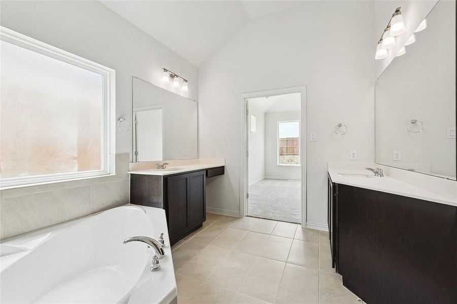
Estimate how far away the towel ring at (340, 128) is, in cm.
258.4
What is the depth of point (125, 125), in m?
2.206
